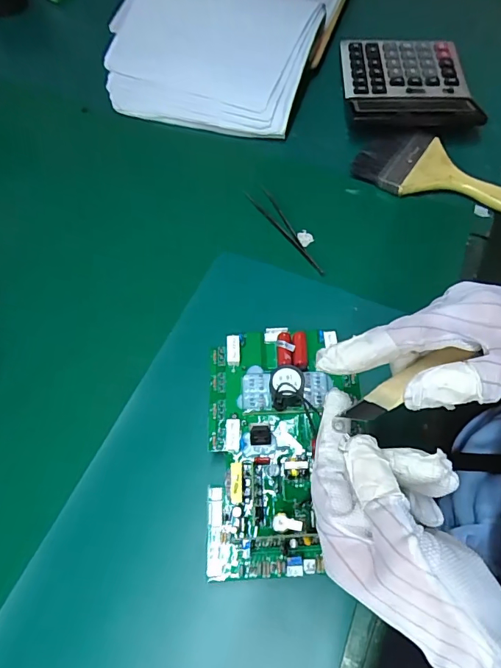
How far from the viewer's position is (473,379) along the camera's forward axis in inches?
8.93

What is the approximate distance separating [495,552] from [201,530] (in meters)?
0.23

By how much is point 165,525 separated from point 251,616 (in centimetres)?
9.3

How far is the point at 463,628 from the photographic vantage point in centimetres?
18.0

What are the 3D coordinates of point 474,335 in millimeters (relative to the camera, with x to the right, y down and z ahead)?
(121, 1, 226)

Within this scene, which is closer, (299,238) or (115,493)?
(115,493)

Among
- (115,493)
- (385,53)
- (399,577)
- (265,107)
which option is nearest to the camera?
(399,577)

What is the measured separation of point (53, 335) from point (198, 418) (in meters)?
0.42

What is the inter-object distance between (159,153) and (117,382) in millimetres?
366

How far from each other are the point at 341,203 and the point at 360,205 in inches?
0.81

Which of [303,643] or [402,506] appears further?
[303,643]

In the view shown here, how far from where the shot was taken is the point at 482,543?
0.33 metres

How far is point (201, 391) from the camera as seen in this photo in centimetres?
38.6

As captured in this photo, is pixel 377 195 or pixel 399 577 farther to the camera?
pixel 377 195

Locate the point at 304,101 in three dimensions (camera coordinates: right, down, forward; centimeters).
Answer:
(6.7, -27.6, 53.7)

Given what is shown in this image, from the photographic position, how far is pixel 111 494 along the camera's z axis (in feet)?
1.16

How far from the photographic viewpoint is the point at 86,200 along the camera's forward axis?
0.64 meters

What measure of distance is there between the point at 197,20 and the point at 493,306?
0.51 m

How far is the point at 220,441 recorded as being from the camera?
0.32 m

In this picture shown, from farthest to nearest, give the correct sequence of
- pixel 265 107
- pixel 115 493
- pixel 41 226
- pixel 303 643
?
pixel 41 226, pixel 265 107, pixel 115 493, pixel 303 643

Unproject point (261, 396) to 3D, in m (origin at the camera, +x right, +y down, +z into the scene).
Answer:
(0.009, 0.048, 0.329)

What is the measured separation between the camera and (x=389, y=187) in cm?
45.5

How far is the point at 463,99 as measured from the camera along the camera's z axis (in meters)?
0.49
